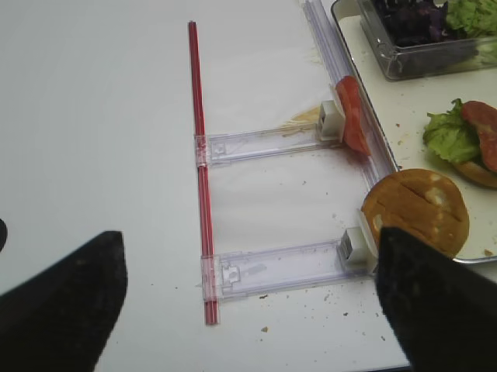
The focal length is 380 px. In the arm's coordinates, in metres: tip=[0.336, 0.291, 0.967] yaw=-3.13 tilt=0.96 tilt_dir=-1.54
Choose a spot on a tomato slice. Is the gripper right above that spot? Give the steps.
Tomato slice: pixel (347, 87)
Where the gripper would land: (257, 355)
Error right in the image: about 0.095 m
Error up in the image: about 0.230 m
Image right, in the arm's axes = (cos(yaw), sin(yaw)) = (cos(-3.13), sin(-3.13)) = (-1.000, -0.012)
Image up, in the arm's axes = (-sin(yaw), cos(yaw)) = (0.012, -1.000)
Move = error right * image right + error up * image up = 0.095 * (-1.000, -0.012) + 0.230 * (0.012, -1.000) = (-0.092, -0.231) m
Goal = tip + move = (0.336, 0.291) + (-0.092, -0.231) = (0.244, 0.060) m
Length of the move = sqrt((-0.092)^2 + (-0.231)^2) = 0.249 m
Lined up (within 0.02 m)? 0.249 >= 0.02, so no
